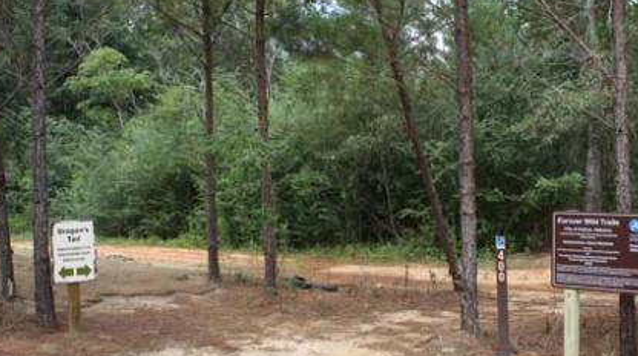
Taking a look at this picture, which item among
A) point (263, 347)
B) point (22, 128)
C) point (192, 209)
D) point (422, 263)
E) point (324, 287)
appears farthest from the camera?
point (192, 209)

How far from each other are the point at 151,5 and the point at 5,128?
363cm

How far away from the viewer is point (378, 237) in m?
20.0

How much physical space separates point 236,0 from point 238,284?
14.9 ft

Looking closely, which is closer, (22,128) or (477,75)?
(22,128)

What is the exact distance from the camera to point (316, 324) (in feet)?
29.3

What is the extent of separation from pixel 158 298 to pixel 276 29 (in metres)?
4.37

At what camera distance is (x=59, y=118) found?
2784 centimetres

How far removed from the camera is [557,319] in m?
8.95

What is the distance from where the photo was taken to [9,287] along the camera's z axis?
391 inches

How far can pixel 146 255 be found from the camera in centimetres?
1783

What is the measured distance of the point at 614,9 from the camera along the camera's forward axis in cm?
631

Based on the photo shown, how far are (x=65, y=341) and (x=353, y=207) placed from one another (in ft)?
42.8

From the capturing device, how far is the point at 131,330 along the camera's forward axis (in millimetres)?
8321

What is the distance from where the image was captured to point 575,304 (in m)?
6.18

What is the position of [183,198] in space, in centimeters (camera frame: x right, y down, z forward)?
(-423, 65, 2340)

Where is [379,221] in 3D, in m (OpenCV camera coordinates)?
(1.63, 1.17, 19.89)

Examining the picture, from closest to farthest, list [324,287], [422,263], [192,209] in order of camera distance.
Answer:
[324,287] → [422,263] → [192,209]

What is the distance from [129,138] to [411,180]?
10.3 metres

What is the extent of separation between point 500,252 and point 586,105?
6946mm

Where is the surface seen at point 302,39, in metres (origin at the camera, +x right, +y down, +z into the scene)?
(-0.23, -2.05, 11.05)

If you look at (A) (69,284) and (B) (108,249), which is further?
(B) (108,249)

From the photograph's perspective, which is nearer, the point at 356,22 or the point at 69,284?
the point at 69,284
